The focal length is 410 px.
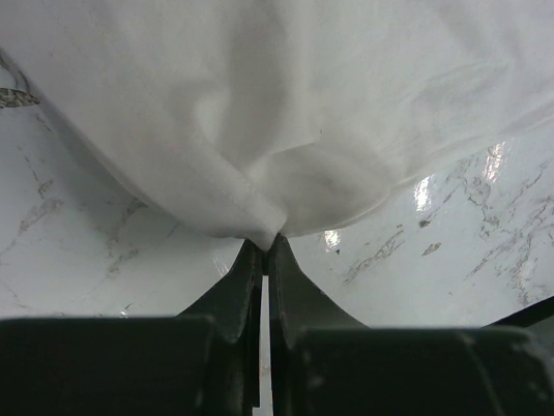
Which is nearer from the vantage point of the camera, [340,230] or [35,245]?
[35,245]

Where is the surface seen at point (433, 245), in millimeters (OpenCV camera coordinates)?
(79, 19, 208)

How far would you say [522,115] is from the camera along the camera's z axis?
163 mm

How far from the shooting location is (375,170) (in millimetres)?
159

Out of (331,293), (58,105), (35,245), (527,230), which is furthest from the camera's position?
(527,230)

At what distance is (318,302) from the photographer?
0.087 meters

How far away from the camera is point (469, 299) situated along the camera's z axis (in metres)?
0.272

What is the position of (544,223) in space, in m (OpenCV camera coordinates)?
(0.154, 0.009, 0.234)

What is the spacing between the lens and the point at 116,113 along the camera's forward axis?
11.1 centimetres

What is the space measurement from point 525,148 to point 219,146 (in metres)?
0.137

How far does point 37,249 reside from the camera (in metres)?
0.128

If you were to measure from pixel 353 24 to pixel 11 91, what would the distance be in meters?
0.092

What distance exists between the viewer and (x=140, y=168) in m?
0.123

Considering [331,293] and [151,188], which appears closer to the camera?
[151,188]

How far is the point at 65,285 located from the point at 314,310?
10.2 centimetres

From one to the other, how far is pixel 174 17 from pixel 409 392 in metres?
0.099

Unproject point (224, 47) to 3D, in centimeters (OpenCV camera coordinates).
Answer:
(-1.5, -4.4, 11.0)

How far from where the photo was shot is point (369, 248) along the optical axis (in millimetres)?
191

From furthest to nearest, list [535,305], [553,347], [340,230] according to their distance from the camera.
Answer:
[553,347], [535,305], [340,230]

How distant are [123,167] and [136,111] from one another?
18 millimetres

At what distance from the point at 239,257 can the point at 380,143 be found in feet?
0.230

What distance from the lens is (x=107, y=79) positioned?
0.104 meters

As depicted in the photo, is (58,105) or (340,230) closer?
(58,105)
